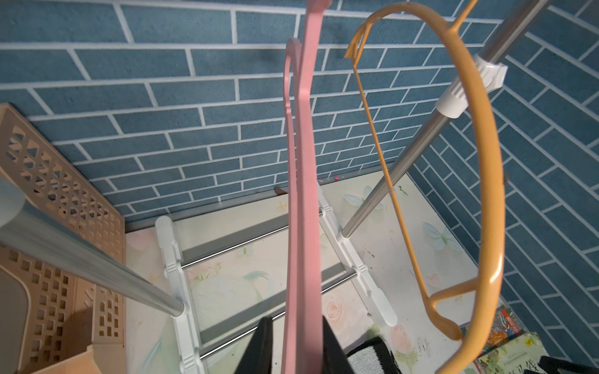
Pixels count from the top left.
**Okay, how far behind the surface at [146, 23] does the surface at [347, 282] sit? Roughly is fine.**
About 25 cm.

**What's the depth to the surface at [343, 337]? Roughly is fine.**
43 cm.

**Find the difference in distance from the camera, the surface at [208, 309] versus the surface at [55, 116]. Roughly is fine.**
14 cm more distance.

**The surface at [187, 355] — depth? Roughly is fine.**
34 cm.

**Is it more than 100 cm from the camera to the surface at [423, 96]?**
No.

**Roughly how far is the surface at [343, 337] from the surface at [423, 96] in the actual scene? Roughly is fine.**
That's roughly 57 cm.

**How far apart, point to point, are the surface at [187, 355] and the surface at [146, 23]? Roughly is fine.**
That's roughly 44 cm.

